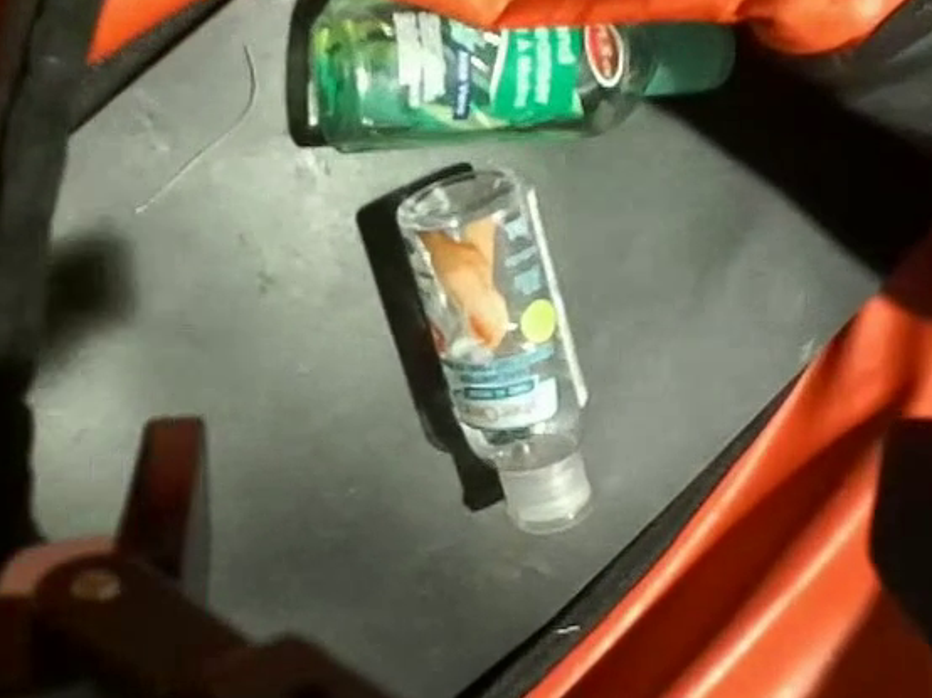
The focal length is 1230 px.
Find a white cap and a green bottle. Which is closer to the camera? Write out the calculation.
White cap: pixel (545, 491), depth ≈ 33.1 cm
Green bottle: pixel (411, 79), depth ≈ 29.1 cm
Comparison: 29.1 < 33.1
Answer: green bottle
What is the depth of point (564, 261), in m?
0.350
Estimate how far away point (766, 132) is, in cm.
36.7
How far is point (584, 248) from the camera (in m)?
0.352
